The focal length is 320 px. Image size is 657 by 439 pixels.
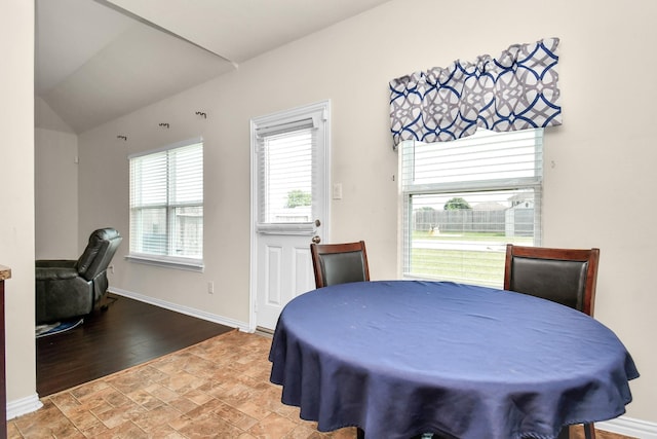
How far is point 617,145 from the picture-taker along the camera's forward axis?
1710 mm

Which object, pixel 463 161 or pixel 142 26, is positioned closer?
pixel 463 161

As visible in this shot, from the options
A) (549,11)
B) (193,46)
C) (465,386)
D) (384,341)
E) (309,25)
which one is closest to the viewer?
(465,386)

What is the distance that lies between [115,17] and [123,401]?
357 centimetres

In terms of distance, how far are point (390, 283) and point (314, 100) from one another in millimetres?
1881

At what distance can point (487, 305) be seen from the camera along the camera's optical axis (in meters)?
1.22

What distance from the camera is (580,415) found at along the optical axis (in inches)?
27.5

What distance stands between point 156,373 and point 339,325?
2007mm

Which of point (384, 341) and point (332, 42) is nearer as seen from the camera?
point (384, 341)

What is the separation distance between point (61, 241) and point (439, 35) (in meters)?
6.57

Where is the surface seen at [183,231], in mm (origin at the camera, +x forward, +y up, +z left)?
(4043, -156, 1841)

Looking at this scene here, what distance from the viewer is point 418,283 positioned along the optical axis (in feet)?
5.34

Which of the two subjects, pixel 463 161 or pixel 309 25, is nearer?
pixel 463 161

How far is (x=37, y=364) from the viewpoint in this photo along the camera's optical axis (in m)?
2.48

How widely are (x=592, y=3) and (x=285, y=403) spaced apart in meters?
2.48

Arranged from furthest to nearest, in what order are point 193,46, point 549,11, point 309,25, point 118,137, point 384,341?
1. point 118,137
2. point 193,46
3. point 309,25
4. point 549,11
5. point 384,341

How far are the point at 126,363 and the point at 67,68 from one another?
4.12m

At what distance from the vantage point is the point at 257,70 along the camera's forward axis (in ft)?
10.6

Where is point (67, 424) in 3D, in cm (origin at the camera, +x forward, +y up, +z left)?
(174, -111, 142)

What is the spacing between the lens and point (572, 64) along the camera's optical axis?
180cm

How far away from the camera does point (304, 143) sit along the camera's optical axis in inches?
117

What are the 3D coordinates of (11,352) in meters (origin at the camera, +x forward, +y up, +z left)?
(1.85, -0.77, 1.84)

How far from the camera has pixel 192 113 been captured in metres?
3.83
